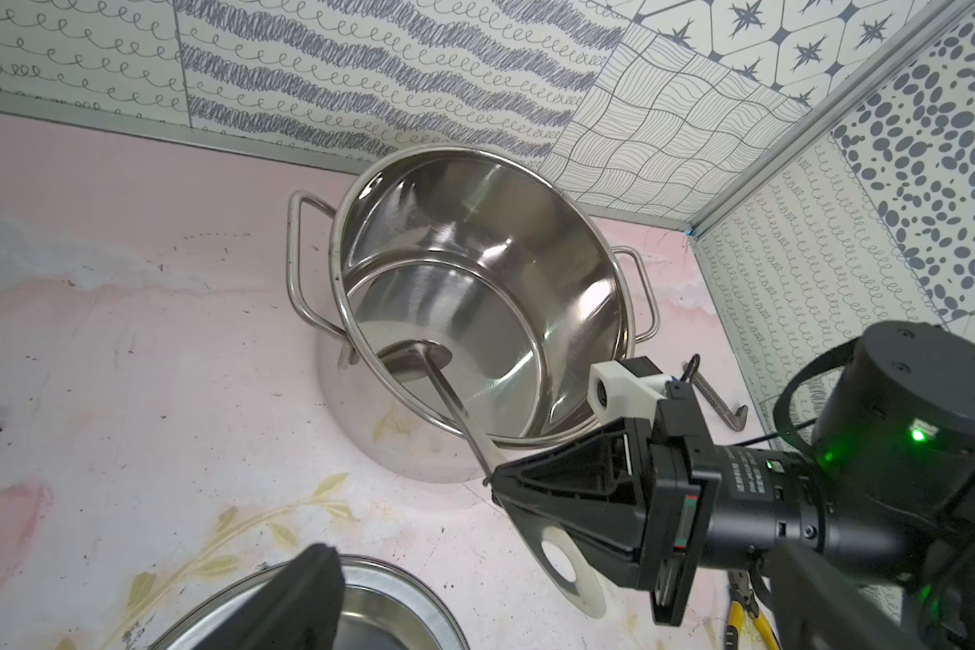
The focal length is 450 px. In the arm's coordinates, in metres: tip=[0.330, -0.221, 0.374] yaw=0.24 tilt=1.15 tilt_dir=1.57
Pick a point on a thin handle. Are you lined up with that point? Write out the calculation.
Thin handle: at (303, 197)
Spot straight below the gripper: (342, 631)
Offset right in the image ~ -0.106 m
Offset up in the image ~ 0.227 m
Image right, in the arm's axes = (cos(yaw), sin(yaw)) = (cos(0.24), sin(0.24)) = (0.971, 0.238)
Image up, in the arm's axes = (-sin(yaw), cos(yaw)) = (-0.238, 0.971)
Move = offset right * image right + offset up * image up = -0.106 * (0.971, 0.238) + 0.227 * (-0.238, 0.971) = (-0.157, 0.195) m
Goal = tip + move = (0.330, -0.221) + (-0.157, 0.195) = (0.173, -0.026) m
Distance to move = sqrt((-0.157)**2 + 0.195**2) = 0.250 m
Lined up (within 0.02 m)? 0.250 >= 0.02, so no
